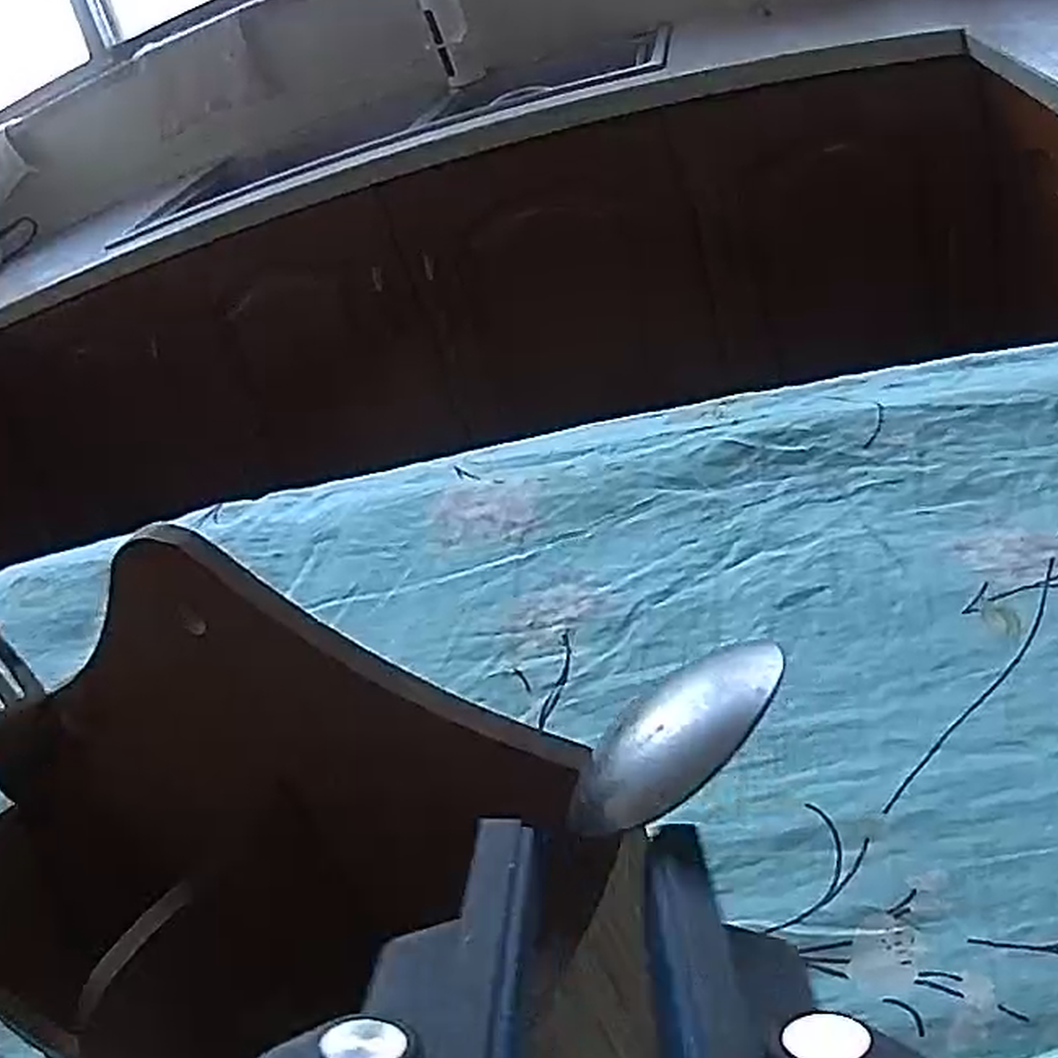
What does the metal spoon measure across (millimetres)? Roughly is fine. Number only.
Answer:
14
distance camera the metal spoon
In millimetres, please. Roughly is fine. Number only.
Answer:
125
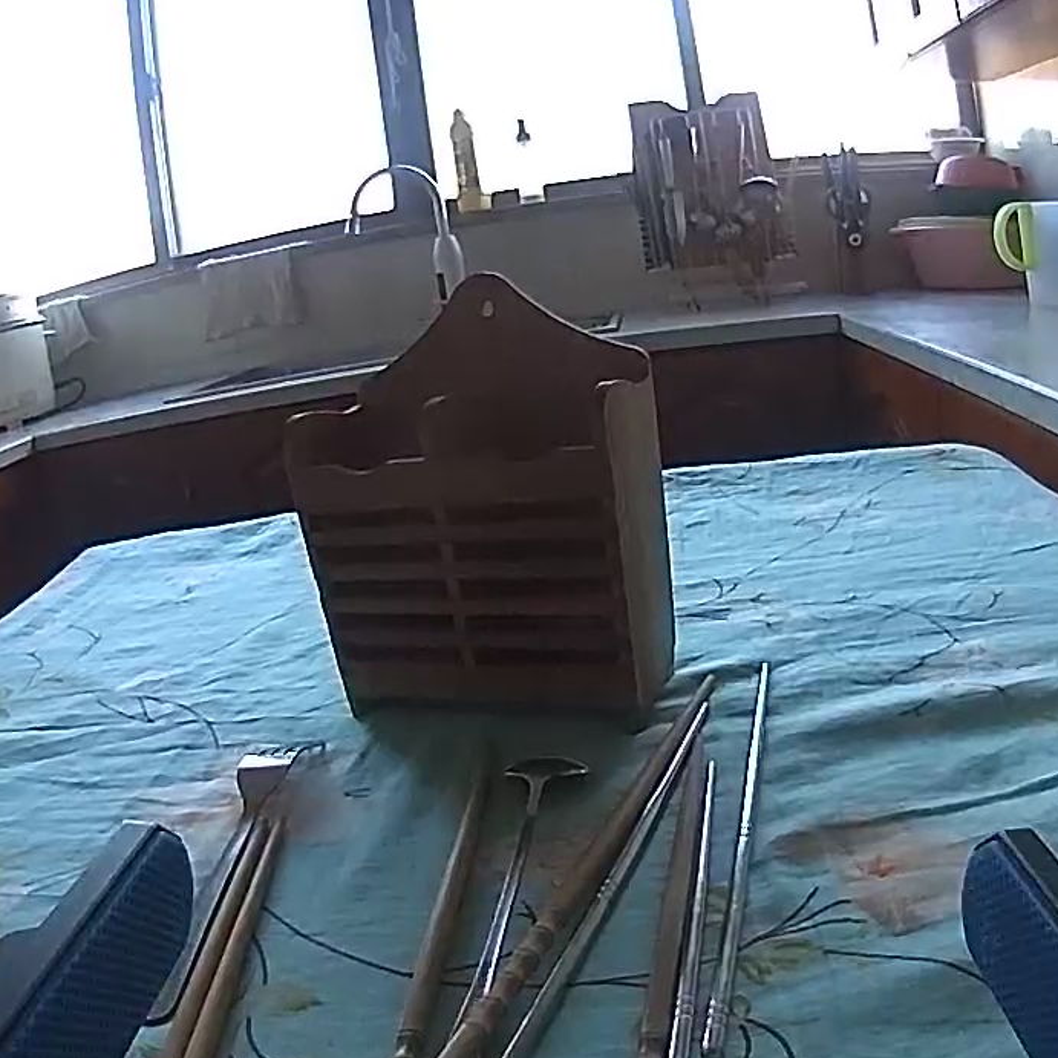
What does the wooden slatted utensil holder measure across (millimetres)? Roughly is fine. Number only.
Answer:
157
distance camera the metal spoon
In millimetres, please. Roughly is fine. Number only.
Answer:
357
